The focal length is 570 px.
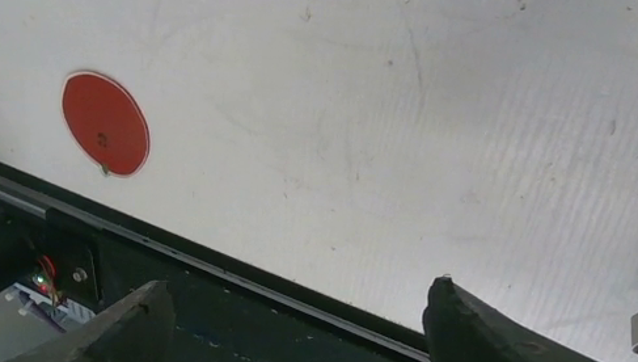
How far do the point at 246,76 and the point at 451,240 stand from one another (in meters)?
0.163

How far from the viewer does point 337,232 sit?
0.378 meters

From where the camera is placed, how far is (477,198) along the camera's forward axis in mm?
324

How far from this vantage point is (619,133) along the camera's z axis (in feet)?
0.915

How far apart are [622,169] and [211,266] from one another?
30.2 centimetres

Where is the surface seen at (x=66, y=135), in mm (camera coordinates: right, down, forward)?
(-209, -37, 465)

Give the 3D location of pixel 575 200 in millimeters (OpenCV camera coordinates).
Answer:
(135, 10, 300)

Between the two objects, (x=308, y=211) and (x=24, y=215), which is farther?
(x=24, y=215)

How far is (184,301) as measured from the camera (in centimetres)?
48.2

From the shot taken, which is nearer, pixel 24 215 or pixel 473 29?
pixel 473 29

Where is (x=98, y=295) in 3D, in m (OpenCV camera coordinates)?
(-0.212, 0.111, 0.531)

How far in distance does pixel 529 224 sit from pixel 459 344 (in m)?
0.216

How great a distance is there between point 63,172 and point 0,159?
84 millimetres

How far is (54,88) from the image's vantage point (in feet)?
1.469

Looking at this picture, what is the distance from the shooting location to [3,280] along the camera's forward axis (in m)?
0.516

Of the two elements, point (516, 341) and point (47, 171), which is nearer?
point (516, 341)

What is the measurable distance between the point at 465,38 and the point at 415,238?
12.3cm

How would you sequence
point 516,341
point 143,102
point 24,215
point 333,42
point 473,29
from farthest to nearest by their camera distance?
point 24,215
point 143,102
point 333,42
point 473,29
point 516,341

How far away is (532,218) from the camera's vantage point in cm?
31.5

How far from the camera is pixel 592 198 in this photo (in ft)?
0.971

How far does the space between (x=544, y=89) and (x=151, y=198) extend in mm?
300

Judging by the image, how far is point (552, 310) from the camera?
330 mm

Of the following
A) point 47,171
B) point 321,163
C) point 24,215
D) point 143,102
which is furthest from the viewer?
point 24,215
